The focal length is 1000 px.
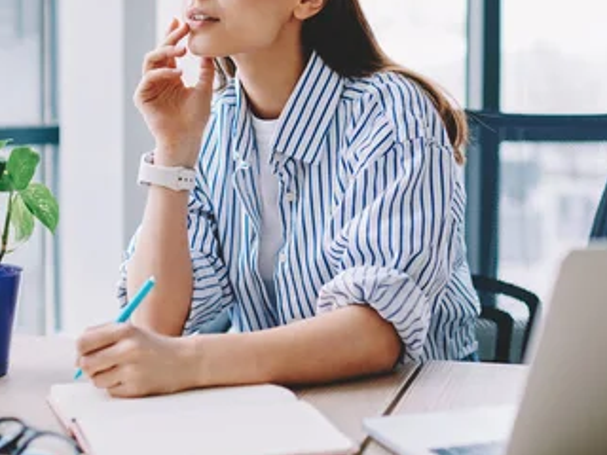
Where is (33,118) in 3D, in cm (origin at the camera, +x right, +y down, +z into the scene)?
(-76, -31, 277)

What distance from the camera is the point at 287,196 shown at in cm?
154

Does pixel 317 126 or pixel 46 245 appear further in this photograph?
pixel 46 245

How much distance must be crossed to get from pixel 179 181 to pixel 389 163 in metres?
0.34

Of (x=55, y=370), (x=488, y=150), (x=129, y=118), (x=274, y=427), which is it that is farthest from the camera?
(x=129, y=118)

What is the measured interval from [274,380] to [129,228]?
1605mm

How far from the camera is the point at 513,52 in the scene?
2921 mm

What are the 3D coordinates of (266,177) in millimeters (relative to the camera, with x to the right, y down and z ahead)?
(-59, -80, 1580)

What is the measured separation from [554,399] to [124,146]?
201 centimetres

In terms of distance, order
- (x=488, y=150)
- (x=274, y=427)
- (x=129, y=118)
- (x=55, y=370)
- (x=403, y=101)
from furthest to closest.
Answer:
(x=129, y=118) > (x=488, y=150) > (x=403, y=101) > (x=55, y=370) > (x=274, y=427)

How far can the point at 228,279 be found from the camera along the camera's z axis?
1600mm

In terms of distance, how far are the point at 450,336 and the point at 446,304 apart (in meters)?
0.06

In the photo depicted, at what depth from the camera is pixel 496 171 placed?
1861 mm

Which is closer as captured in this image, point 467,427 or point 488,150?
point 467,427

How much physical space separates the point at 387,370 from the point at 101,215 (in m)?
1.62

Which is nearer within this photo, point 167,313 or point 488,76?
point 167,313

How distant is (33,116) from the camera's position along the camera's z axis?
2.77 meters

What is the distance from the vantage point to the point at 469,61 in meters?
2.95

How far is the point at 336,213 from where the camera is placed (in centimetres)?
142

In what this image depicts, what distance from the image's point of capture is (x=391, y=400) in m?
1.09

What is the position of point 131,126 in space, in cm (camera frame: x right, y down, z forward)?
(-45, -27, 261)

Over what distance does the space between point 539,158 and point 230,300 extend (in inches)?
25.6

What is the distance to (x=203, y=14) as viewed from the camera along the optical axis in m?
1.50
